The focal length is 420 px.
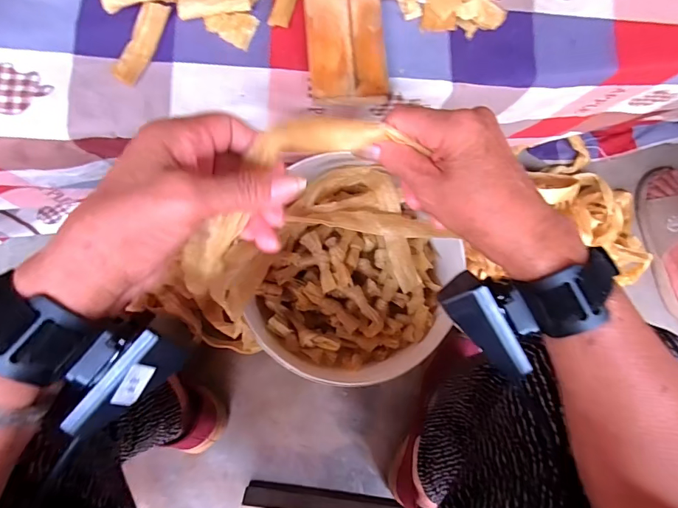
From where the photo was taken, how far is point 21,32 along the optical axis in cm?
34.2

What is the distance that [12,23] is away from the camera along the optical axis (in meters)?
0.342

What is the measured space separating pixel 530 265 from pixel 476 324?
0.167 feet

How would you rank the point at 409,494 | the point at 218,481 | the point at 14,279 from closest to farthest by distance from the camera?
the point at 14,279 → the point at 409,494 → the point at 218,481

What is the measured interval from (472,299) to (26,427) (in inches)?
9.49

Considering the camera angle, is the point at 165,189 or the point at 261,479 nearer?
the point at 165,189

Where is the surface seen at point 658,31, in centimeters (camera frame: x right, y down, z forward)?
(29.4, -20.5, 36.1)

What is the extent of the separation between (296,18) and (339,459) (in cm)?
60.2

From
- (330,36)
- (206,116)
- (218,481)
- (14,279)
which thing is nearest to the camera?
(14,279)

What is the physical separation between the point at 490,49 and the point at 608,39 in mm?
111

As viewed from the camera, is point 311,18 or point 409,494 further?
point 409,494

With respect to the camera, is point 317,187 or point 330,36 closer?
point 330,36

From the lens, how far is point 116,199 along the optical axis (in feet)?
0.658

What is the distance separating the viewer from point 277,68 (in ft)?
1.120

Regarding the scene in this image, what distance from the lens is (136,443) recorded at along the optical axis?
45.6 centimetres

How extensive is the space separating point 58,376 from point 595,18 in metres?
0.481

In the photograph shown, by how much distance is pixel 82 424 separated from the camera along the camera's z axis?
229 millimetres

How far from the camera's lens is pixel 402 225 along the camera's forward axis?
438 mm

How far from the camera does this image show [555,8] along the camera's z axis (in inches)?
14.13

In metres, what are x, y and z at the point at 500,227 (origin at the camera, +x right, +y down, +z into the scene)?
(0.091, -0.015, 0.231)

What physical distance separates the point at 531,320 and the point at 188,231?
200 mm

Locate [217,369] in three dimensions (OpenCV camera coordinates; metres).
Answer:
(-0.190, 0.181, 0.684)

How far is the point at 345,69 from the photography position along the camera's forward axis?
1.070 ft
